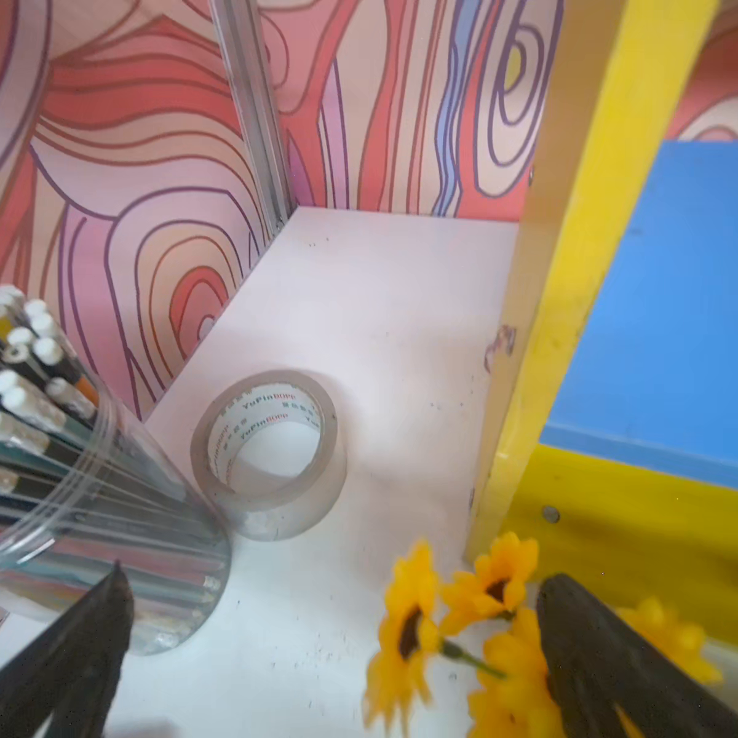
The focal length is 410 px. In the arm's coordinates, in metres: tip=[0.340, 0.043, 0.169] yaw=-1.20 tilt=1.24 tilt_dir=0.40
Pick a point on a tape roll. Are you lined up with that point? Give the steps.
Tape roll: pixel (270, 455)
Going straight down, the gripper lands at: (365, 703)
Error right in the image ≈ -0.062 m
Error up in the image ≈ 0.139 m
Image right, in the arm's axes = (cos(yaw), sin(yaw)) = (cos(-1.20), sin(-1.20)) = (0.362, -0.932)
Image up, in the arm's axes = (-sin(yaw), cos(yaw)) = (0.932, 0.362)
Move = error right * image right + error up * image up = -0.062 * (0.362, -0.932) + 0.139 * (0.932, 0.362) = (0.107, 0.108) m
Target = tip + move = (0.340, 0.043) + (0.107, 0.108) = (0.447, 0.151) m
Length of the move = sqrt(0.107^2 + 0.108^2) = 0.152 m
Lined up (within 0.02 m)? 0.152 >= 0.02, so no
